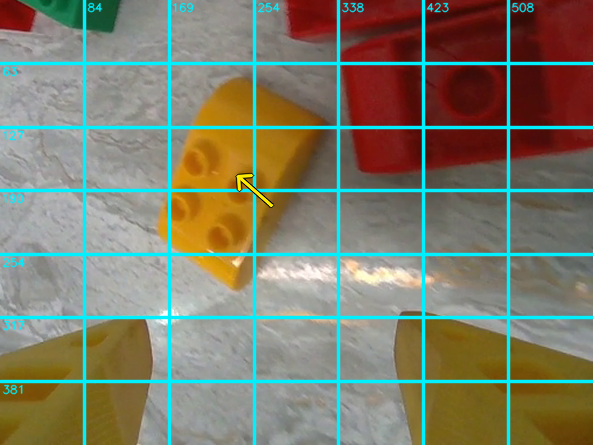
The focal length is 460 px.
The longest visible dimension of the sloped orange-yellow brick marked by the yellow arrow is 5.8 centimetres.
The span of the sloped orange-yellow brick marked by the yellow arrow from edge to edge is 3.6 centimetres.
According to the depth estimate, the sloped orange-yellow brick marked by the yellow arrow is 12.7 centimetres from the camera.
